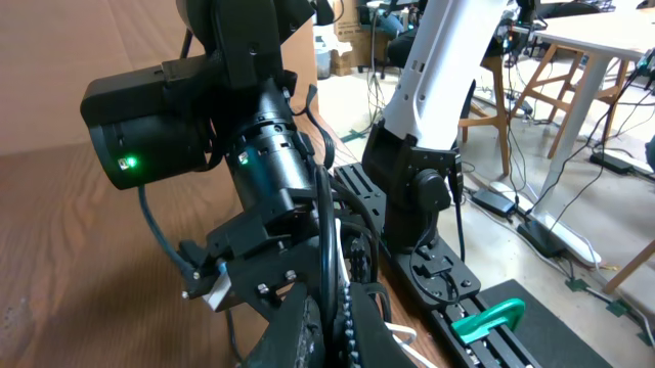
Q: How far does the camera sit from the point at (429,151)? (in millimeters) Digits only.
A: 312
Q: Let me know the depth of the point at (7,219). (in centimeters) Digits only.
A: 51.4
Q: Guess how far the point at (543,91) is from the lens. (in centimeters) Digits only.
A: 264.3
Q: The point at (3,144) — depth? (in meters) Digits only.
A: 0.677
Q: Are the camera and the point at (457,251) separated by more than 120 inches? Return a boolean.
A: false
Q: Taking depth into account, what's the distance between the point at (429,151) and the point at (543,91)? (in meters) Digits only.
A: 2.929
